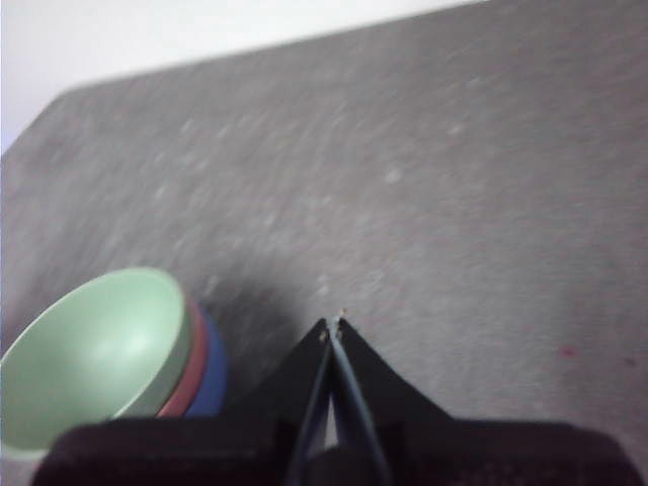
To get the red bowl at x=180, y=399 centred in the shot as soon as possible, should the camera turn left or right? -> Left.
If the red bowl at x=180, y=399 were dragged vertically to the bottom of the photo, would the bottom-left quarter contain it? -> Yes.
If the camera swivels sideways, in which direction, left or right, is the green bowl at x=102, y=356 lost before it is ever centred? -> Right.
